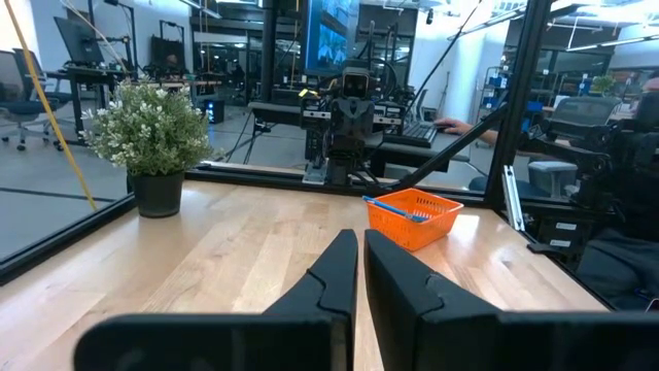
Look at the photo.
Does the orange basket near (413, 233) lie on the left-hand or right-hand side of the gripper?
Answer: right
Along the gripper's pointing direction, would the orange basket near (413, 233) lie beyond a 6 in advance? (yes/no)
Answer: yes
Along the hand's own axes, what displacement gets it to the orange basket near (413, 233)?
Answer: right by 4.5 in, down by 7.4 in and forward by 14.5 in
